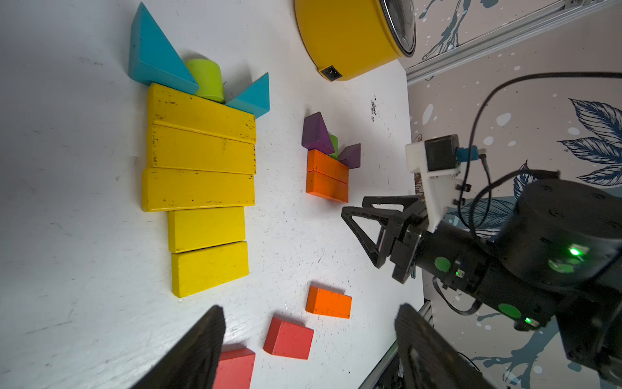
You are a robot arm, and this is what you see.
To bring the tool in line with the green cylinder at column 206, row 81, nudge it left.
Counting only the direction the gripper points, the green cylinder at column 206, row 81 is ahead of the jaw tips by 6 in.
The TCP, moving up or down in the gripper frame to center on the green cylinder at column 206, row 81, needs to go 3 in up.
